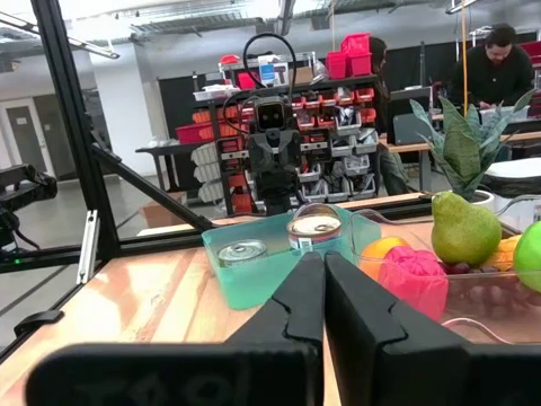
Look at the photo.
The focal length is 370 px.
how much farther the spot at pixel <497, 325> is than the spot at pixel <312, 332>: 0.314 meters.
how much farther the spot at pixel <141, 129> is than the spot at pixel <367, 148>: 2.708 meters.
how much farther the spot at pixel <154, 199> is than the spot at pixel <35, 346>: 0.272 meters.
